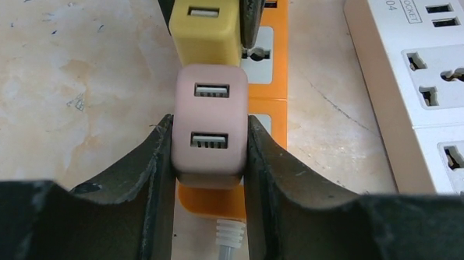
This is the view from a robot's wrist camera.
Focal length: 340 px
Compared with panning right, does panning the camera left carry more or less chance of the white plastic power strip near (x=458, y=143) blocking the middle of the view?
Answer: less
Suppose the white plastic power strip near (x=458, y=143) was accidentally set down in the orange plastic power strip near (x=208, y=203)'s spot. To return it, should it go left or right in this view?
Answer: right
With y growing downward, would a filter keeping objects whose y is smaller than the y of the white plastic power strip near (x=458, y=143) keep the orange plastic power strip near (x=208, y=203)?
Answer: no
